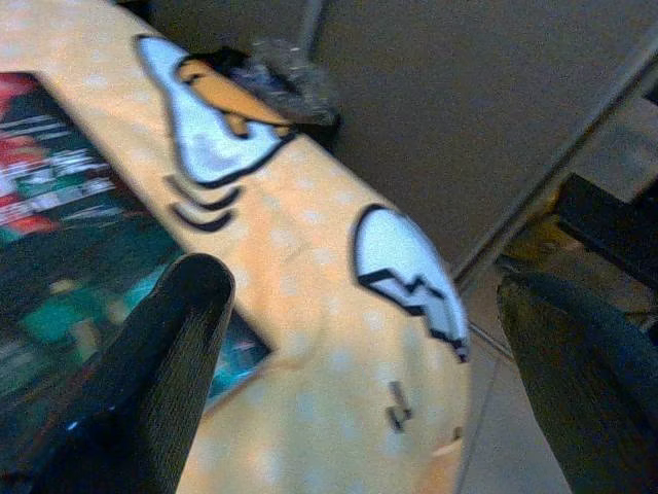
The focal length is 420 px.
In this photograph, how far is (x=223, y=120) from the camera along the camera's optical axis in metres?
0.28

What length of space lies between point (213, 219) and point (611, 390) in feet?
0.63

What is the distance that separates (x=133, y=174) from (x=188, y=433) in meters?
0.17

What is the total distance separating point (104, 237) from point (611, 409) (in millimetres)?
186

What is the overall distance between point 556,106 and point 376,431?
84.0 cm

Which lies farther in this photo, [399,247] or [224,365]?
[399,247]

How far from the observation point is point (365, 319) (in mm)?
220

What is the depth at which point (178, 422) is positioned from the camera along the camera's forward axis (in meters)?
0.07

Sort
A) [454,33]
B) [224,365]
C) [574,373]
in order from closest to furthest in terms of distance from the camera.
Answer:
1. [574,373]
2. [224,365]
3. [454,33]

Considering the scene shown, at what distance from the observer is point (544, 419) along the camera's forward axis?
0.277ft

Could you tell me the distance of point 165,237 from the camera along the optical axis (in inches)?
7.56

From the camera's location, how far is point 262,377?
6.99 inches

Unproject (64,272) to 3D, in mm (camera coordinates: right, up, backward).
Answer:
(-107, -10, -165)

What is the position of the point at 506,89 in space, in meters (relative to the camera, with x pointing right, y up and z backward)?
(0.349, 0.321, -0.845)

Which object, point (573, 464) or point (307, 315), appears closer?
point (573, 464)

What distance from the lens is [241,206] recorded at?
0.767 feet

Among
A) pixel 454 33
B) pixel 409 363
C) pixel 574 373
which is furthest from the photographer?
pixel 454 33

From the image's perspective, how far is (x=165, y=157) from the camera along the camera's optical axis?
233mm

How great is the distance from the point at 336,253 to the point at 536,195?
81.5 centimetres

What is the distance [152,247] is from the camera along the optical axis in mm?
187

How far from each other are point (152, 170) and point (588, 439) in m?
0.22

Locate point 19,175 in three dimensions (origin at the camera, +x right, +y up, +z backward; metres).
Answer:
(-0.139, 0.032, -0.184)

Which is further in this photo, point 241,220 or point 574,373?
point 241,220
